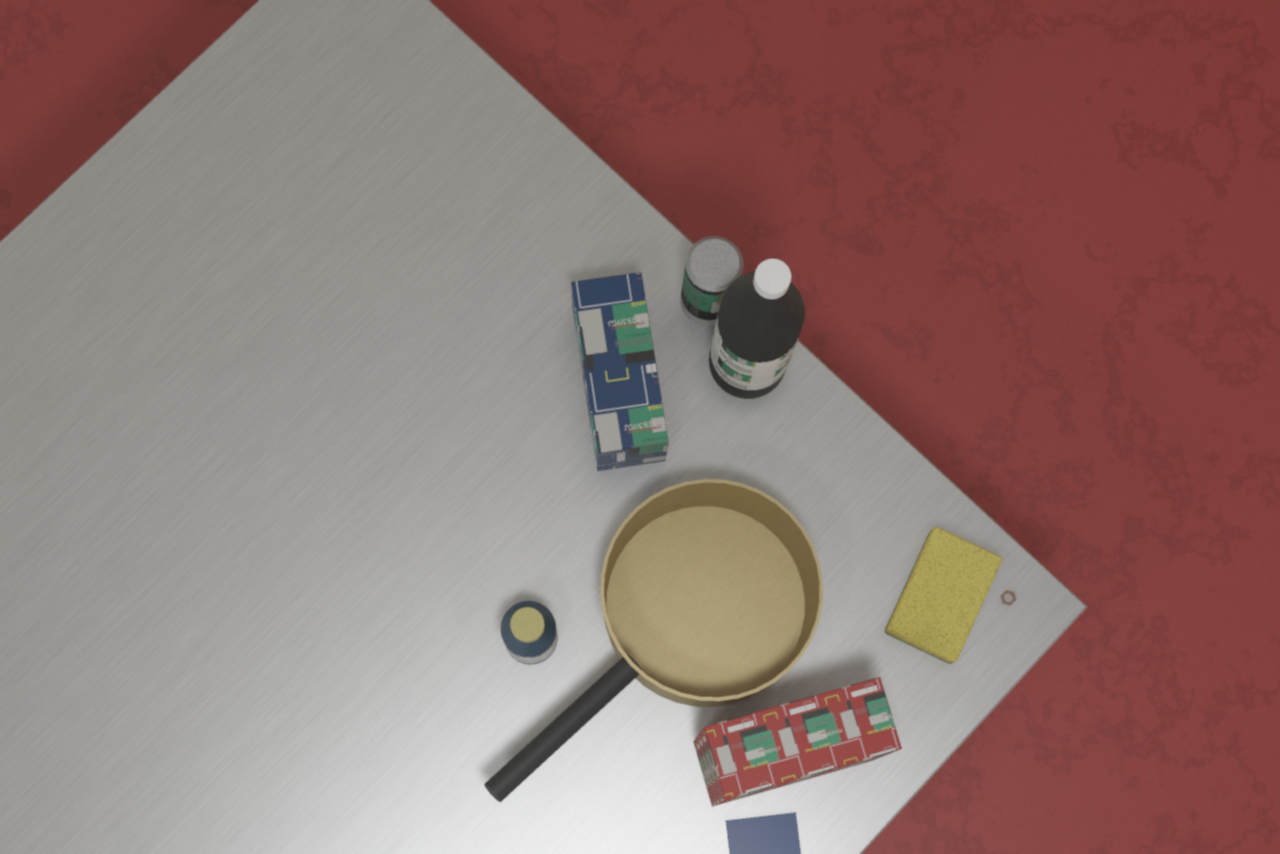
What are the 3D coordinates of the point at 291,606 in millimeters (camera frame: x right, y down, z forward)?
(-329, 170, 2013)

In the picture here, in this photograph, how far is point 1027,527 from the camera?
9.235 feet

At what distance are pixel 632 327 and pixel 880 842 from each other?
102.3 cm

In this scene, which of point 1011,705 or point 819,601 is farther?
point 1011,705

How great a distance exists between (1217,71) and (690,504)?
1.323 metres

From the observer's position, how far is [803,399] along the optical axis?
81.28 inches

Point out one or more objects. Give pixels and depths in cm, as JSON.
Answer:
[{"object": "pot", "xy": [694, 607], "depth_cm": 201.7}, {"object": "box", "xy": [619, 371], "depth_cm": 197.1}]

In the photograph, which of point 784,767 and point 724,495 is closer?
point 784,767

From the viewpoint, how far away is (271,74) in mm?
2121

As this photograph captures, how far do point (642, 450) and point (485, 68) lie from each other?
1.434 feet

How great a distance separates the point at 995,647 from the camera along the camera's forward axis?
6.624ft

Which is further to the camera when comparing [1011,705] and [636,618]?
[1011,705]

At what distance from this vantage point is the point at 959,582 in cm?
200.4

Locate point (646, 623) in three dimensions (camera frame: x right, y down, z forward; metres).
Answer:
(0.006, 0.186, 2.013)

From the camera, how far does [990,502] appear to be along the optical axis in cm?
282.1

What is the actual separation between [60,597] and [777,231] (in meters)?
1.223

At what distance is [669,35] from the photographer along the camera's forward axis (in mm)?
2945

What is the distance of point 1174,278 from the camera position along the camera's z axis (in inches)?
113.75
